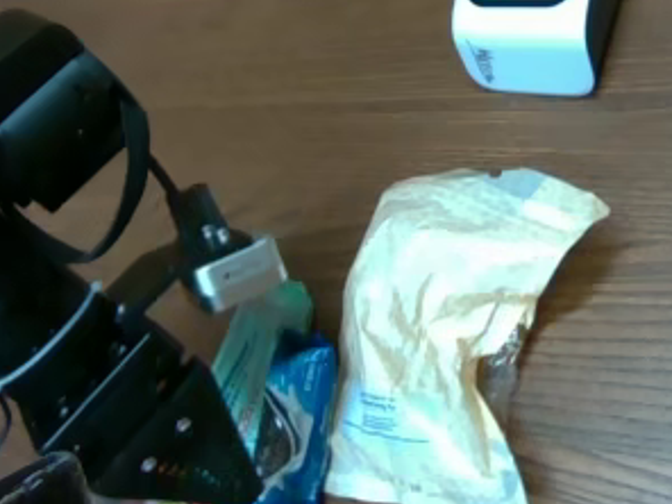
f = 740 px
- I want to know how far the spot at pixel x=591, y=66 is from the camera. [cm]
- Depth: 42.7 centimetres.
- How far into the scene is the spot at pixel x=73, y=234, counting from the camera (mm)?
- Maybe 675 millimetres.
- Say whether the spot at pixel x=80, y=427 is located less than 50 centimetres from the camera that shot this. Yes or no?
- yes
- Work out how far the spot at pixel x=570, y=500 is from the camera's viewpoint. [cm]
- Approximately 36.6 centimetres.
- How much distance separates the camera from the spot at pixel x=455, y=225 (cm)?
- It's 39.9 centimetres away.
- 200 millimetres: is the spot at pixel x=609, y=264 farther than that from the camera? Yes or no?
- yes
